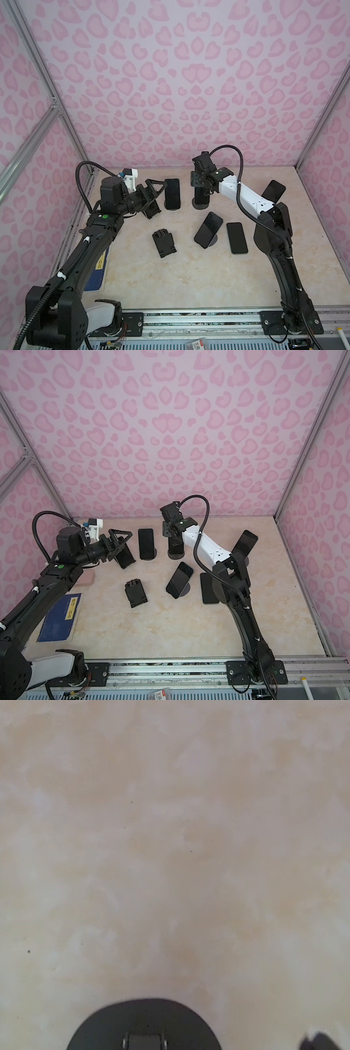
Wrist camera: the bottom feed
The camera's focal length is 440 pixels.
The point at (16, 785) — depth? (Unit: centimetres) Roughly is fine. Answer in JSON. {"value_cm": 25}
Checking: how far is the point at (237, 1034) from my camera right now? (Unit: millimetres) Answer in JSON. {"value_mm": 232}
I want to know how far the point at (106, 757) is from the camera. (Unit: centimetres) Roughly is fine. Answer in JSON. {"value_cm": 25}
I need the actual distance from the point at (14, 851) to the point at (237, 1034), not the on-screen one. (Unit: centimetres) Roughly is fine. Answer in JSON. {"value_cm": 15}
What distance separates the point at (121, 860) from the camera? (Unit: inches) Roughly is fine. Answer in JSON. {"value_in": 10}
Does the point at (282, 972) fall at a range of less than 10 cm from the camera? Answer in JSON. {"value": false}
